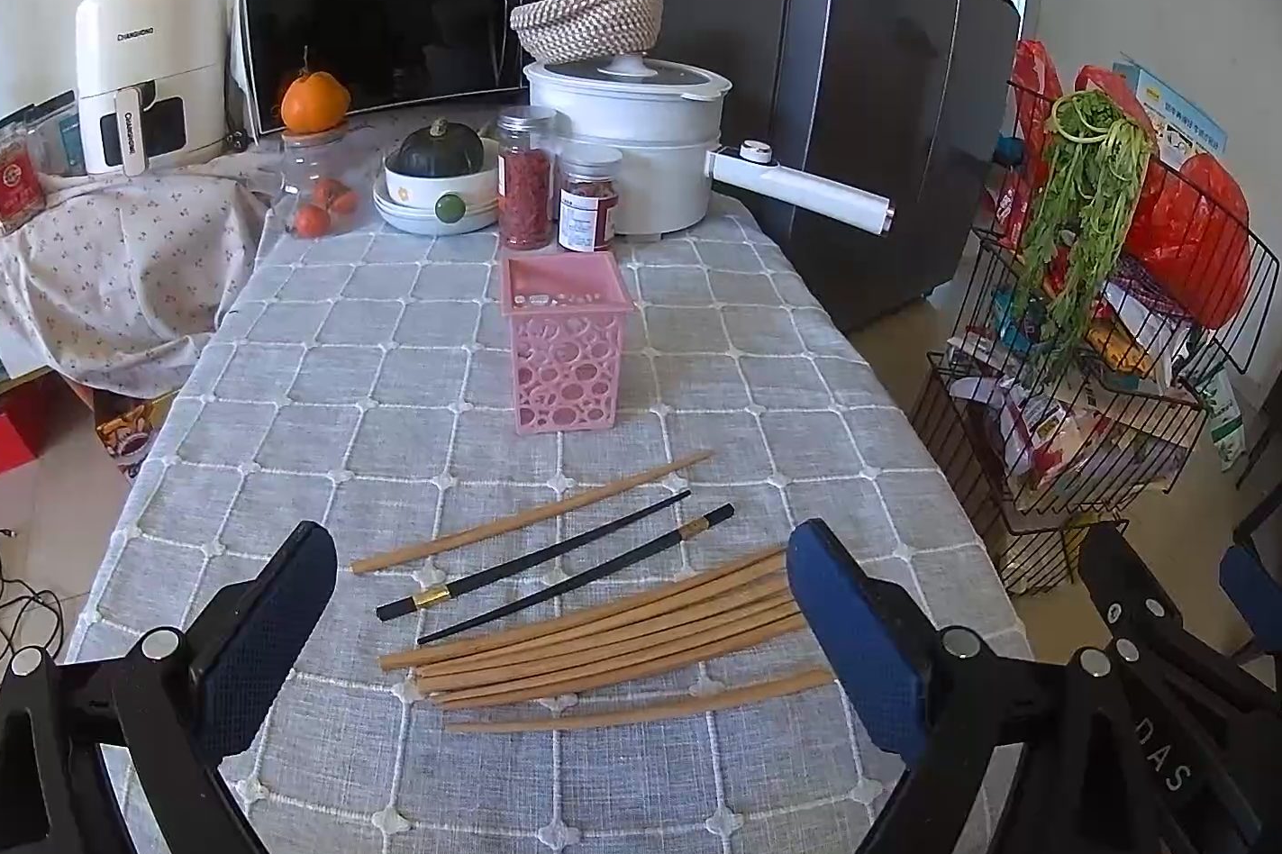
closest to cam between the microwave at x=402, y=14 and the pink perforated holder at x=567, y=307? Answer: The pink perforated holder.
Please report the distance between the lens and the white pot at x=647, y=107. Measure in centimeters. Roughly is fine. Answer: 50 centimeters.
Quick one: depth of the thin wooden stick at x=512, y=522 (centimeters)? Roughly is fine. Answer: 32 centimeters.
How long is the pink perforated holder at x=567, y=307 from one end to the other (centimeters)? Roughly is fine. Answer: 12 centimeters.
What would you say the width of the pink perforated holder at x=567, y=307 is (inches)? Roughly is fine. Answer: 3 inches.
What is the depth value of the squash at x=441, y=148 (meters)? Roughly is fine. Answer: 0.58 meters.
